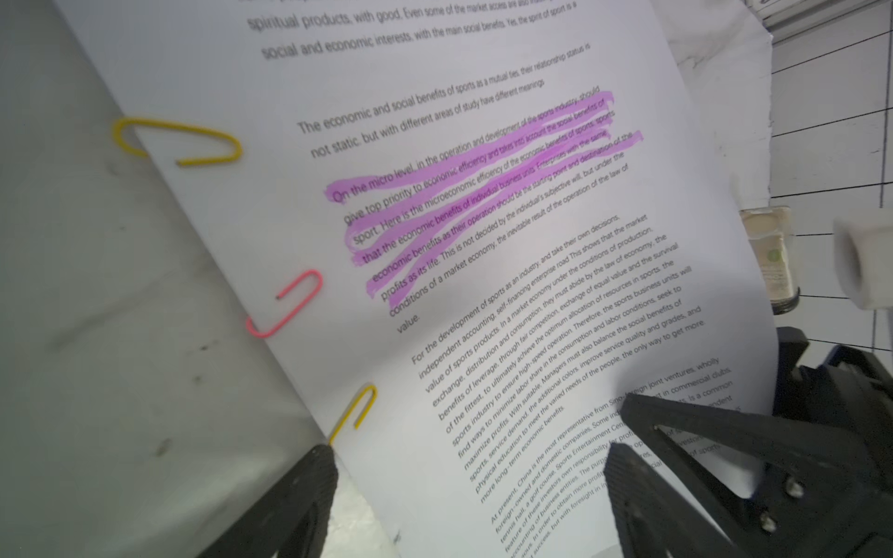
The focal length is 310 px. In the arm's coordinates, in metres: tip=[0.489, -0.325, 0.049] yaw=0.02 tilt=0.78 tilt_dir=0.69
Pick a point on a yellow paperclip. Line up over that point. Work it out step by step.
Yellow paperclip: pixel (122, 122)
Going straight down, the gripper lands at: (420, 425)
Offset right in the image ~ -0.073 m
Offset up in the image ~ 0.083 m
Image right, in the arm's axes = (cos(yaw), sin(yaw)) = (cos(0.02), sin(0.02)) = (1.000, 0.020)
Image up, in the arm's axes = (-sin(yaw), cos(yaw)) = (-0.020, 1.000)
Move = offset right * image right + offset up * image up = -0.073 * (1.000, 0.020) + 0.083 * (-0.020, 1.000) = (-0.075, 0.082) m
Target = tip + move = (0.489, -0.325) + (-0.075, 0.082) = (0.414, -0.243) m
Length of the move = sqrt((-0.075)**2 + 0.082**2) = 0.111 m
Already lined up (within 0.02 m)? 0.111 >= 0.02, so no
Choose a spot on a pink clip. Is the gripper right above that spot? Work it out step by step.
Pink clip: pixel (311, 272)
Going straight down, the gripper lands at: (420, 425)
Offset right in the image ~ -0.036 m
Offset up in the image ~ 0.054 m
Image right, in the arm's axes = (cos(yaw), sin(yaw)) = (cos(0.02), sin(0.02)) = (1.000, 0.020)
Image up, in the arm's axes = (-sin(yaw), cos(yaw)) = (-0.020, 1.000)
Move = offset right * image right + offset up * image up = -0.036 * (1.000, 0.020) + 0.054 * (-0.020, 1.000) = (-0.037, 0.053) m
Target = tip + move = (0.489, -0.325) + (-0.037, 0.053) = (0.452, -0.272) m
Length of the move = sqrt((-0.037)**2 + 0.053**2) = 0.065 m
Lined up (within 0.02 m)? 0.065 >= 0.02, so no
